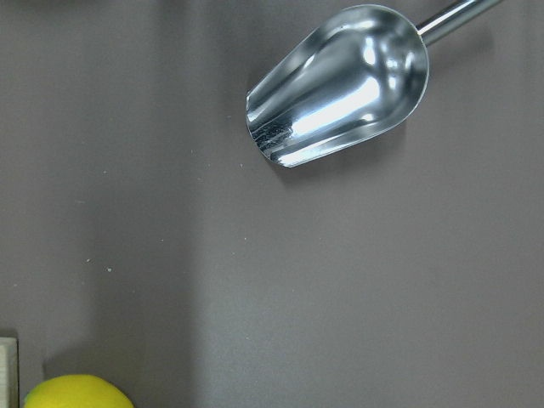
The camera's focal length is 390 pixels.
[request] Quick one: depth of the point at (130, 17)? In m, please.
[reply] ~0.332 m.
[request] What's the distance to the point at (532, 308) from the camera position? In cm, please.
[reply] ~35.7 cm.
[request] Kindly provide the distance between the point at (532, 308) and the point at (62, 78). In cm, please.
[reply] ~46.1 cm.
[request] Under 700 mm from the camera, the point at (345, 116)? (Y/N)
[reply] Y.
